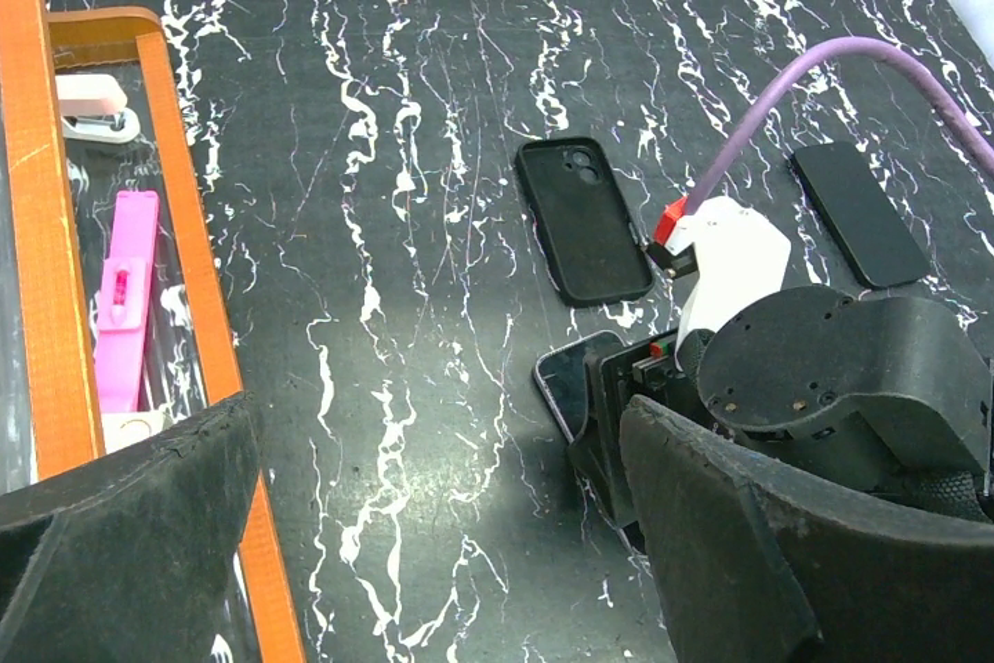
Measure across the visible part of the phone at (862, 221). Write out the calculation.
Physical size: about 14.8 cm
Edge pixels: (814, 145), (903, 284)
Size in the image = sqrt((903 - 814)^2 + (284 - 145)^2) = 165 px
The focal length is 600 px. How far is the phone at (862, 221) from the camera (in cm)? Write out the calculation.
Depth = focal length * physical size / size in the image = 600 * 14.8 / 165 = 53.8 cm
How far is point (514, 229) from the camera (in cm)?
46.7
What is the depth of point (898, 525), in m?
0.069
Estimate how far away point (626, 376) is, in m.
0.293
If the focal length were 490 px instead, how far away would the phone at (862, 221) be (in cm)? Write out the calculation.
Depth = focal length * physical size / size in the image = 490 * 14.8 / 165 = 44.0 cm
